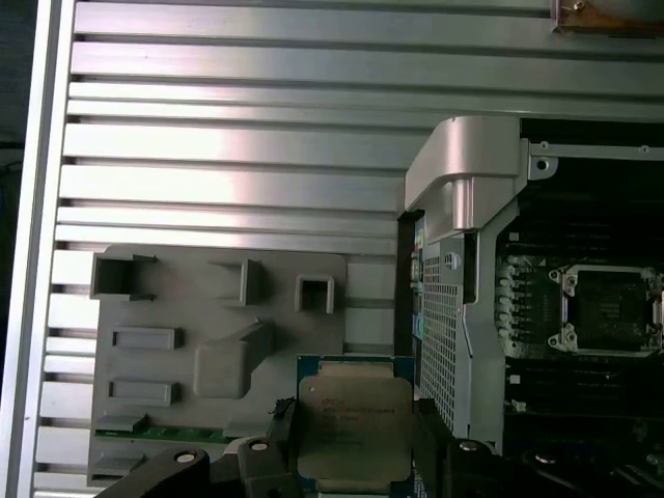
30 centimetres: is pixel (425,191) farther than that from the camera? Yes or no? No.
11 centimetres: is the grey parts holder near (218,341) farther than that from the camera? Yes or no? Yes.
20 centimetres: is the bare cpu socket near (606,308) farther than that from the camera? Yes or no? Yes.
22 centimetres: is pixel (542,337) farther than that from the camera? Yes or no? Yes.
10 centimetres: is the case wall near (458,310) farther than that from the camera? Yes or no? Yes.
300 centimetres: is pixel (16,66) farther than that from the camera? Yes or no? No.
